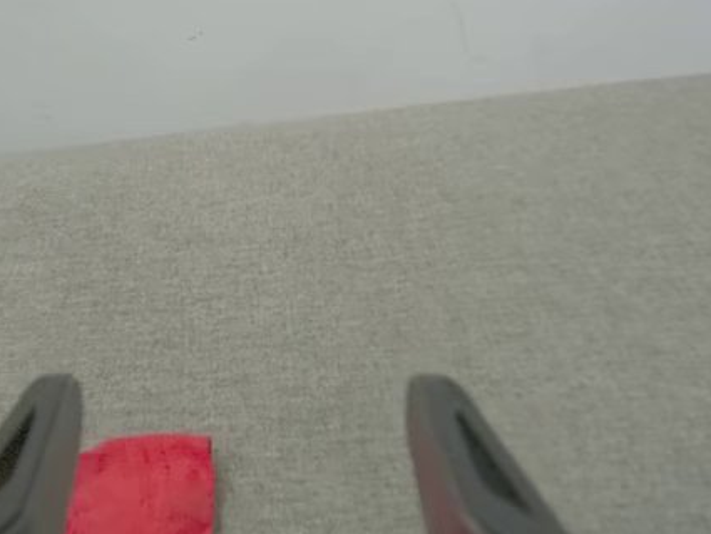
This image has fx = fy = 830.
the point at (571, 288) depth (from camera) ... 25.3 centimeters
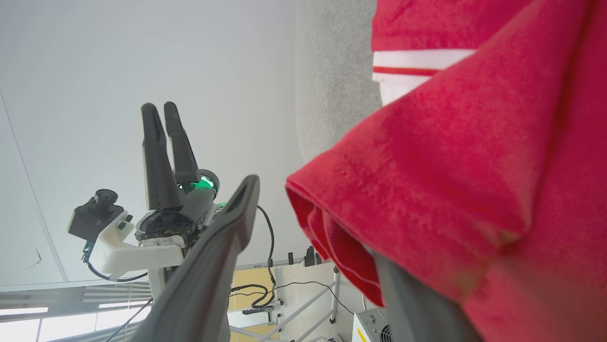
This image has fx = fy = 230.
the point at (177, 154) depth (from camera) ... 24.2 centimeters
